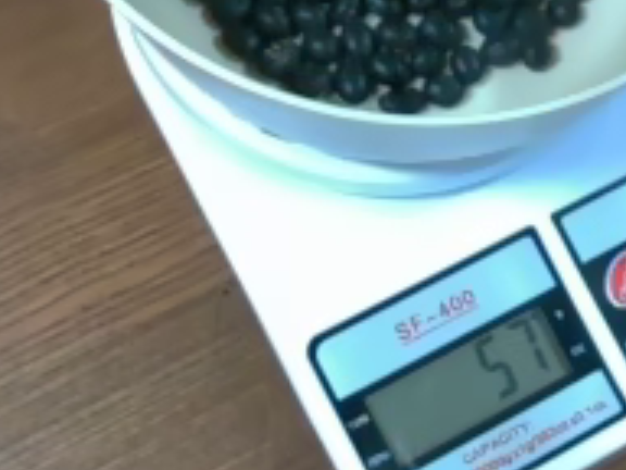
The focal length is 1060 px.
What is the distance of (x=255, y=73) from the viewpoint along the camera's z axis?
10.50 inches

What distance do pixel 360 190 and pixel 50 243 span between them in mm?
89

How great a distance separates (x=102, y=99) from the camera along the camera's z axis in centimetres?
31.2

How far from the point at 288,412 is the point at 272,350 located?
1.7 cm

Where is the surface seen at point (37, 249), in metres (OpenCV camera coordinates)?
(-0.073, 0.004, 0.300)

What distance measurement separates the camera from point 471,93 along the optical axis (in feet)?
0.875

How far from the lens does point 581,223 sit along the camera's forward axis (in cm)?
27.5

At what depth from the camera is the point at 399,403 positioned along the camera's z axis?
0.870 ft

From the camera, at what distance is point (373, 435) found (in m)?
0.264

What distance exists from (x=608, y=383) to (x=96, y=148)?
15.5 centimetres

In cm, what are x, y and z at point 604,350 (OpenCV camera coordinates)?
(7.7, 3.0, 26.9)

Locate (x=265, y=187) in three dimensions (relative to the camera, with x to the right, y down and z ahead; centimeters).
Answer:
(-1.1, -1.2, 27.8)

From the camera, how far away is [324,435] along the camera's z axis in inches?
10.40

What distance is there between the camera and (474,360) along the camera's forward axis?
0.878ft

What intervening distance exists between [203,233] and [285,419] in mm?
57

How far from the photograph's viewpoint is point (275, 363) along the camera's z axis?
0.947ft
